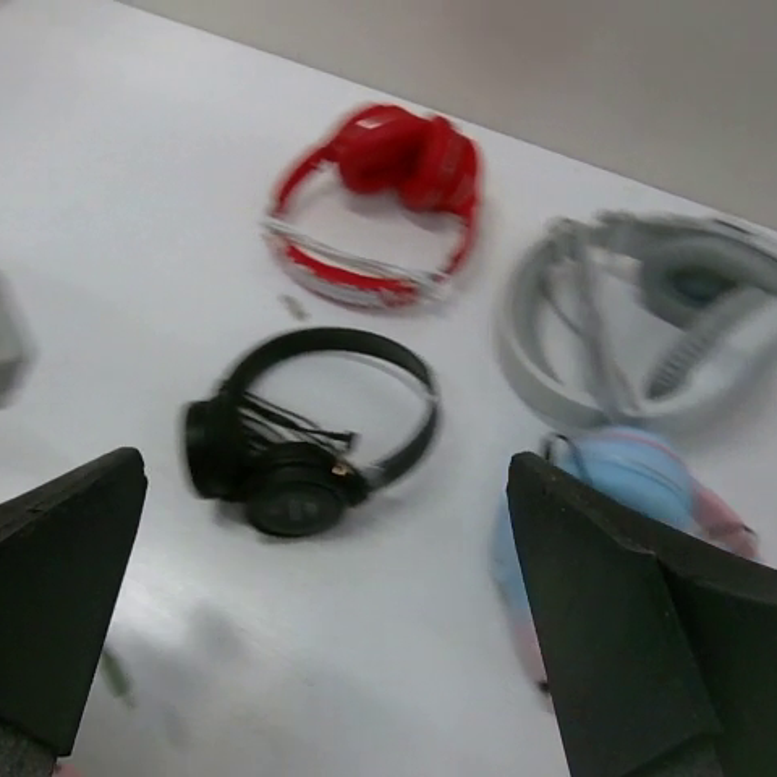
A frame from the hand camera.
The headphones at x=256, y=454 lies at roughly 40.7 cm from the camera.
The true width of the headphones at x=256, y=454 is 17.7 cm.
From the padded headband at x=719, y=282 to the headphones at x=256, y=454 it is 37.6 cm.
